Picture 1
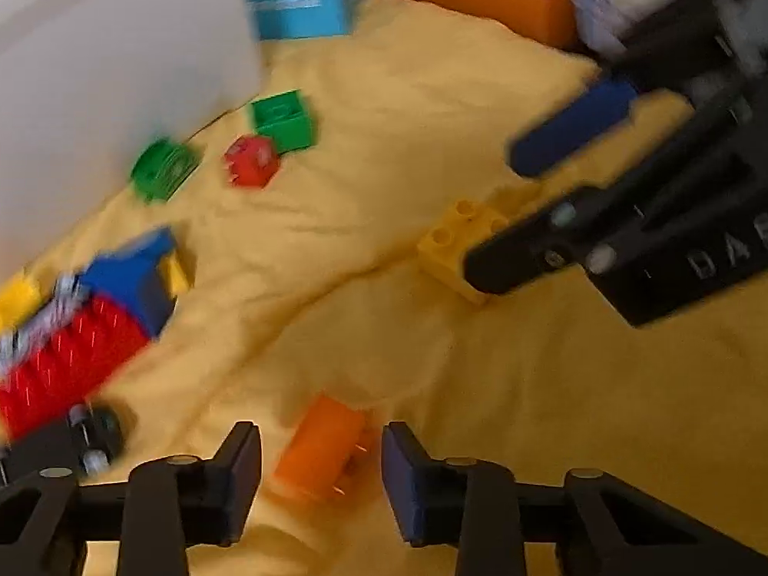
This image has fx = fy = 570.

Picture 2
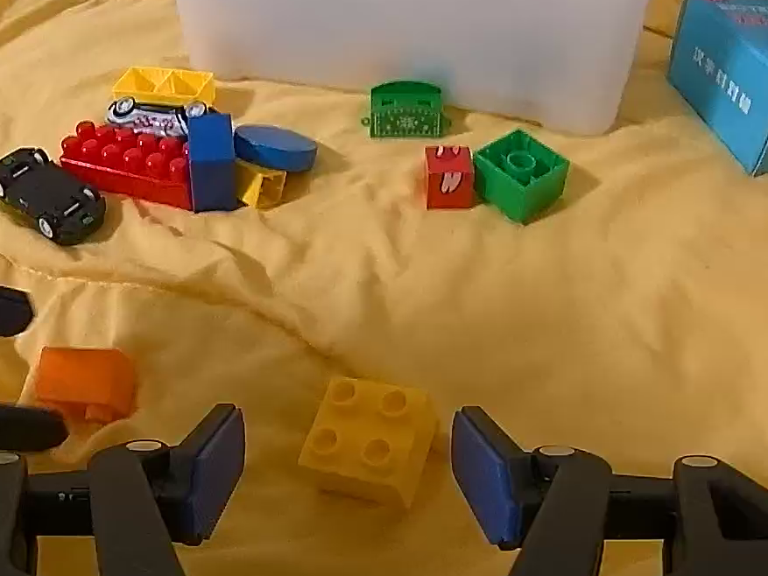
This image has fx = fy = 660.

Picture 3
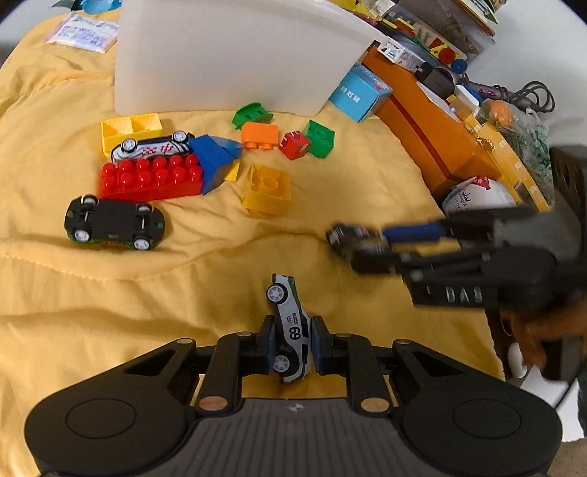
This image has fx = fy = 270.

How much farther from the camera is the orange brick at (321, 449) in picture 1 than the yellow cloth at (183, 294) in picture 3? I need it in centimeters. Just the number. 3.0
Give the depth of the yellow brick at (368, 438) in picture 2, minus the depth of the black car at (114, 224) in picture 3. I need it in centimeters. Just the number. 4.7
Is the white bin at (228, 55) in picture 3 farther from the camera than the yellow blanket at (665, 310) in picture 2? No
